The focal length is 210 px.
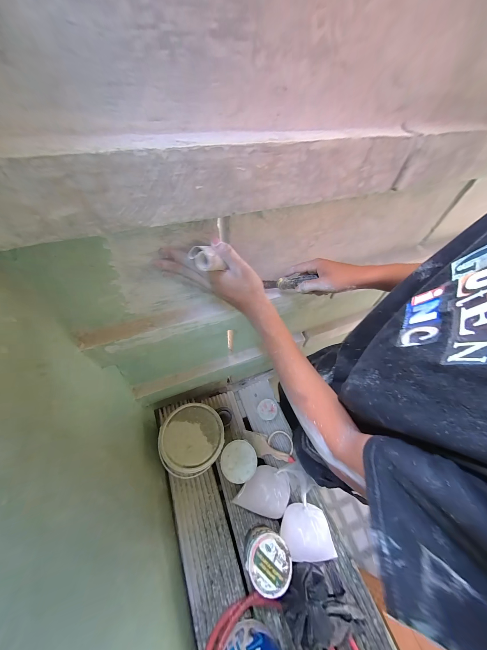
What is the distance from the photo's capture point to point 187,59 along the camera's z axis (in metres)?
0.20

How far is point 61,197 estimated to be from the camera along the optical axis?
204 mm

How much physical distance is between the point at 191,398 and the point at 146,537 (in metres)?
0.44

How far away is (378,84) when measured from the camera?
0.27m

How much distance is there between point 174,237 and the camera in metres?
0.32

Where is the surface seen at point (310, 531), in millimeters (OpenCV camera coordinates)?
(187, 579, 583)

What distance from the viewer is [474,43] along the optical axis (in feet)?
0.90

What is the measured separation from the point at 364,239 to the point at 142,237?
496 millimetres

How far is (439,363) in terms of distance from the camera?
0.591ft

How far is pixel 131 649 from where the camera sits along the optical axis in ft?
0.97

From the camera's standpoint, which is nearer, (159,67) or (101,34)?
(101,34)

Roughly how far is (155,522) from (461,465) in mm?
655

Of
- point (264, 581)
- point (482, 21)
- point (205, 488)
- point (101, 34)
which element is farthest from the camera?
point (205, 488)

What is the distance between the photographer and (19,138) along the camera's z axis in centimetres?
18.6

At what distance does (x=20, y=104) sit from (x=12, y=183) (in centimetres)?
6.5

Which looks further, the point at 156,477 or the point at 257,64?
the point at 156,477

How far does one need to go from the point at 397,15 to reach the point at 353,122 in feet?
0.28

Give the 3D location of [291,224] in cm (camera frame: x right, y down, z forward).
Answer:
(9.1, -19.2, 39.4)

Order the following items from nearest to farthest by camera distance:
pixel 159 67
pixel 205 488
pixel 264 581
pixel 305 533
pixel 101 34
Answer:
pixel 101 34
pixel 159 67
pixel 264 581
pixel 305 533
pixel 205 488

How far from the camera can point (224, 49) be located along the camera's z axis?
0.655 feet

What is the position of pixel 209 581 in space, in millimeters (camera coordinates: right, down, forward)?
(-94, 714, 578)

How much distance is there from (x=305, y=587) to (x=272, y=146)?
92.5 centimetres

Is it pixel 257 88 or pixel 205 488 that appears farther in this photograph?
pixel 205 488
